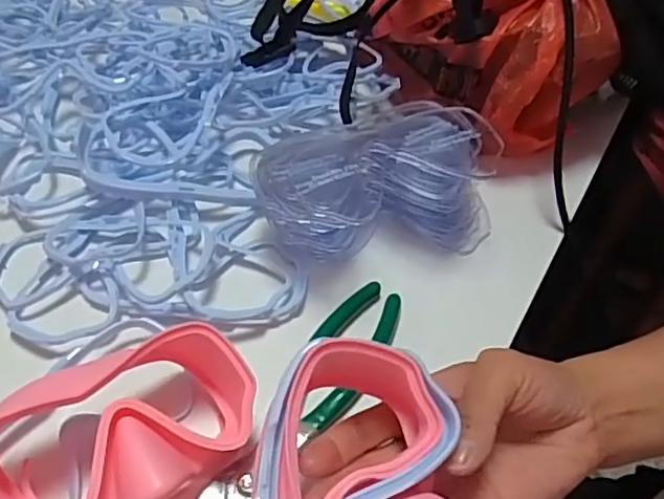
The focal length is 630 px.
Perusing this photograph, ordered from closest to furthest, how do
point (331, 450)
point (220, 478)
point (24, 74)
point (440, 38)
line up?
point (331, 450) → point (220, 478) → point (440, 38) → point (24, 74)

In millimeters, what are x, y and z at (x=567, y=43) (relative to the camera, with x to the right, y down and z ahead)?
(162, -142, 437)

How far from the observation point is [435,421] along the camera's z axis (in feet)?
0.85

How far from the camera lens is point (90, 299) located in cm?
40.9

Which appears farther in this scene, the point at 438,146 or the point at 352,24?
the point at 352,24

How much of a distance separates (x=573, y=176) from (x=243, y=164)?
26.5 cm

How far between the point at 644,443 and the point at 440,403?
0.13 metres

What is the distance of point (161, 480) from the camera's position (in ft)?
0.96

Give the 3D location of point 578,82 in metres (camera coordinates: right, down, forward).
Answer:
(0.176, -0.119, 0.452)

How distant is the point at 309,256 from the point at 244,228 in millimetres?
52

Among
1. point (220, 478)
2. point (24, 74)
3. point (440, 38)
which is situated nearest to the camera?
point (220, 478)

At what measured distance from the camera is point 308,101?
49.9 centimetres

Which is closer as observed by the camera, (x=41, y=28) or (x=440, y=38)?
(x=440, y=38)

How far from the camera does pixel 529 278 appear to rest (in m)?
0.44

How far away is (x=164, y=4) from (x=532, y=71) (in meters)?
0.33

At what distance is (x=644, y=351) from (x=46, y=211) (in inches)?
15.33

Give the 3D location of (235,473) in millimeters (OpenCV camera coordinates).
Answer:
(-51, 118, 334)

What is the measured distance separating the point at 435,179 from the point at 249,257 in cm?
13.6

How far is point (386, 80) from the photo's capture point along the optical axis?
524mm

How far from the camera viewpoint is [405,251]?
447 mm

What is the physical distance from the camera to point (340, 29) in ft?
1.87

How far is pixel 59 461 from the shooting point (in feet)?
1.11

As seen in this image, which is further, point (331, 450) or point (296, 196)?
point (296, 196)
